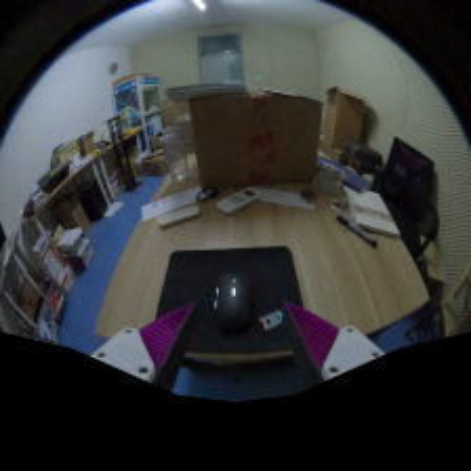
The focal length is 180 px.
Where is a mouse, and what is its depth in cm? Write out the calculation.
Position in the image: (232, 303)
Opposite edges: (215, 302), (251, 302)
Apparent size = 251 - 215 = 36 px
Actual size ~ 5.5 cm
Depth = focal length * actual size / apparent size = 180 * 5.5 / 36 = 27.5 cm
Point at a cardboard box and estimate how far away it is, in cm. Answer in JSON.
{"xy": [272, 137], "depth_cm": 48.6}
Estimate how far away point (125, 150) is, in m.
2.055
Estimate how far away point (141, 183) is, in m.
2.301
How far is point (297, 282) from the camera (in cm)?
32.1
